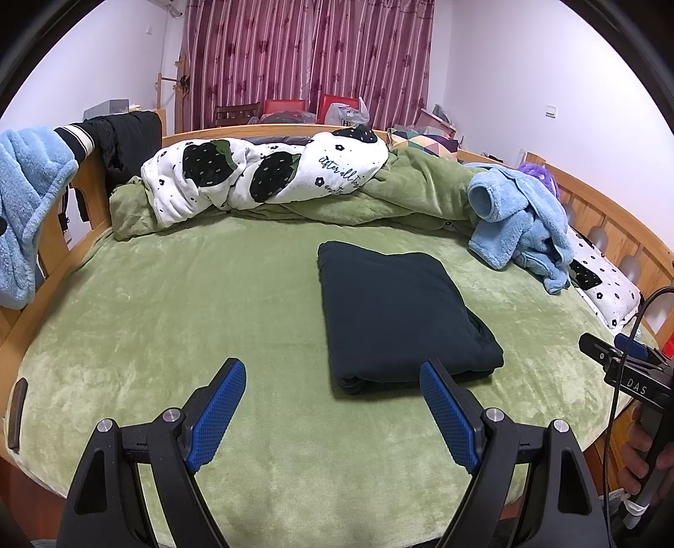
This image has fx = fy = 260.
Along the viewing direction, how far away is point <417, 202> in cm? No need to be exact.
Answer:
about 69 cm
Point <215, 98> or point <519, 380>: which one is nearer the camera?
Answer:
point <519, 380>
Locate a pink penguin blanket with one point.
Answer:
I can't answer that: there isn't a pink penguin blanket in the photo.
